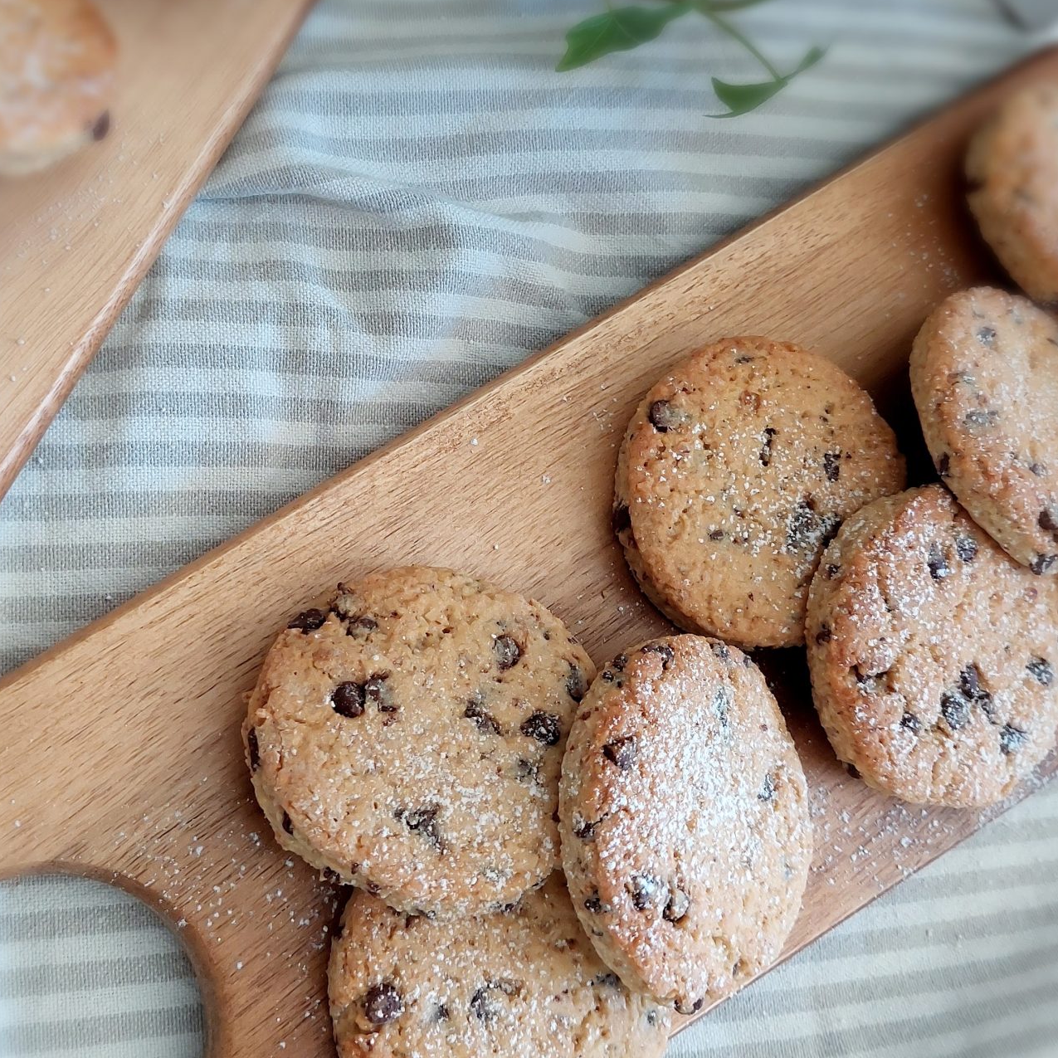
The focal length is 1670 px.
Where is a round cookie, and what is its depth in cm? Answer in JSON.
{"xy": [682, 820], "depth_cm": 28.4}
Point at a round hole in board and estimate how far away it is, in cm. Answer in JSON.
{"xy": [28, 1051], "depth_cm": 29.6}
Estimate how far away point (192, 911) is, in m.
0.292
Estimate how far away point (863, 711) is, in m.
0.302
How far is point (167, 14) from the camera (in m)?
0.321
